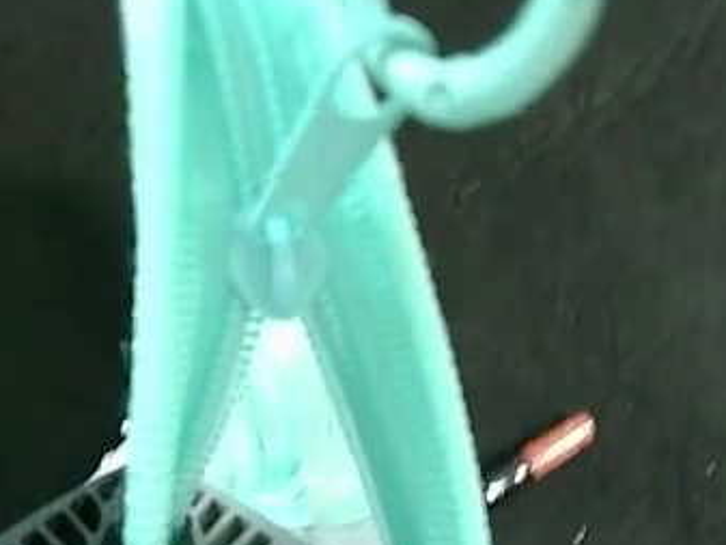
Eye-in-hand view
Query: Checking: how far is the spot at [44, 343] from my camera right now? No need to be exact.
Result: 31 cm from the camera.
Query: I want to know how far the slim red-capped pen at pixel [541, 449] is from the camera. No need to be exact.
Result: Roughly 33 cm from the viewpoint.
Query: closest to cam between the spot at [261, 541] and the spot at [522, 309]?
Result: The spot at [261, 541] is nearer the lens.
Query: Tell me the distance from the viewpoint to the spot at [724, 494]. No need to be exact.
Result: Roughly 33 cm from the viewpoint.
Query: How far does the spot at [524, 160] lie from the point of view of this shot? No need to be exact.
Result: 35 cm or so.
